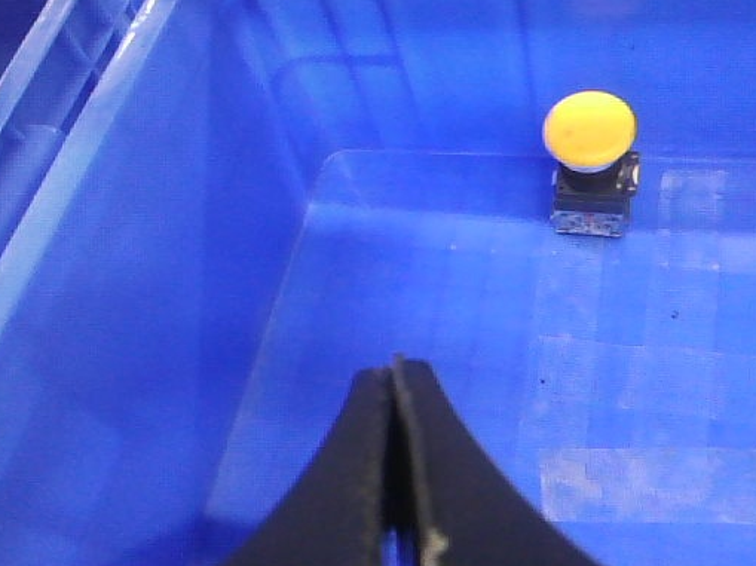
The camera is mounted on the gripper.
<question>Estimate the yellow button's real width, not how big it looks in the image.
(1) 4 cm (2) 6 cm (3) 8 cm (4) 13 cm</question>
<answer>1</answer>
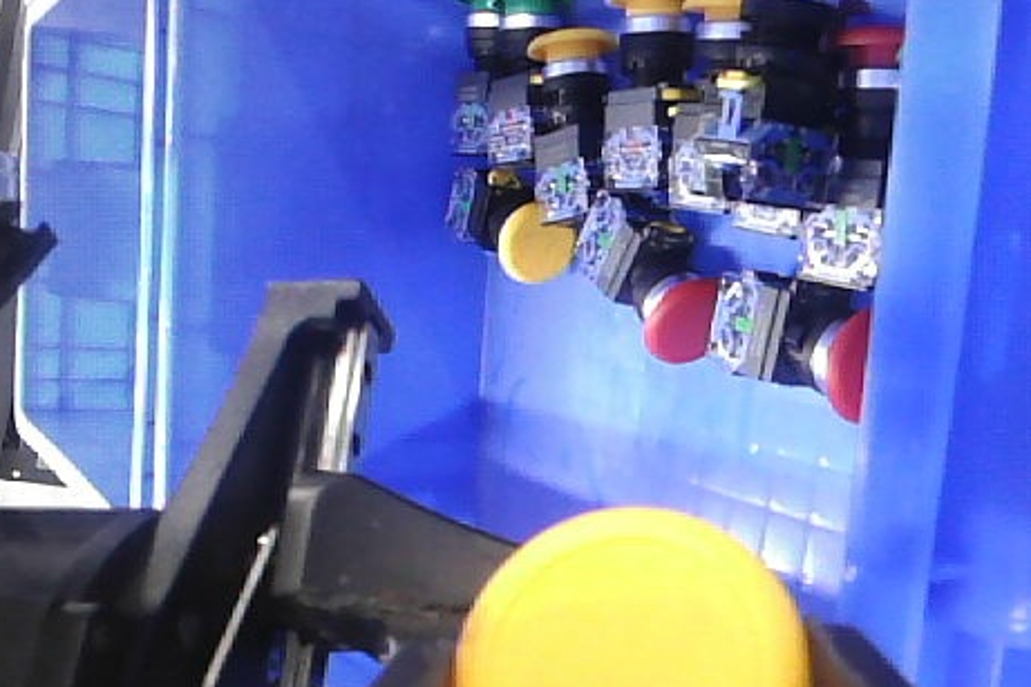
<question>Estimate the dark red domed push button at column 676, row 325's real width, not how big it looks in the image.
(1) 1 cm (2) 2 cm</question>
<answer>2</answer>
